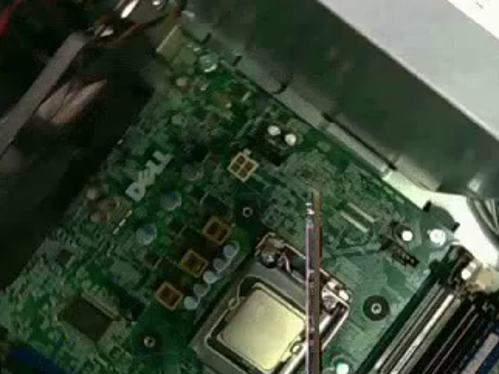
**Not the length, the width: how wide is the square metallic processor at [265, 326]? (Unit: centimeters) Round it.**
I'd estimate 3 cm.

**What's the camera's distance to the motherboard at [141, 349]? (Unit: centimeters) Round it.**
Somewhere near 28 cm.

